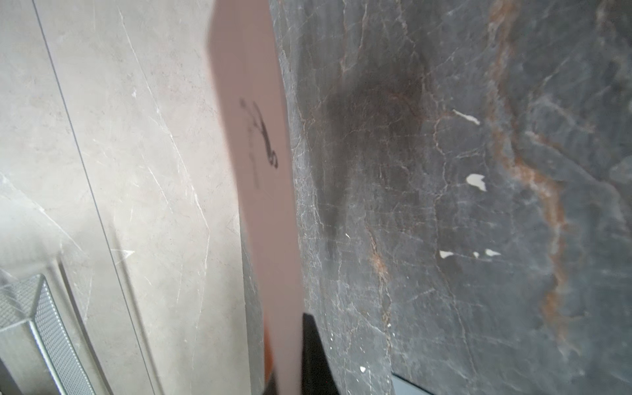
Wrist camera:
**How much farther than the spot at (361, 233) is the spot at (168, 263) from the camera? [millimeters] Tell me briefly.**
The difference in camera distance, the spot at (168, 263) minus the spot at (361, 233), is 251 millimeters.

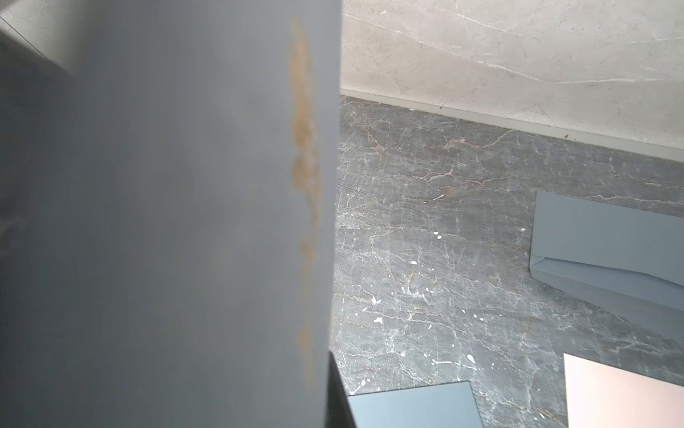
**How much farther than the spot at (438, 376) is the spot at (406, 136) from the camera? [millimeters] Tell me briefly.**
The difference in camera distance, the spot at (406, 136) minus the spot at (438, 376), is 157 millimeters.

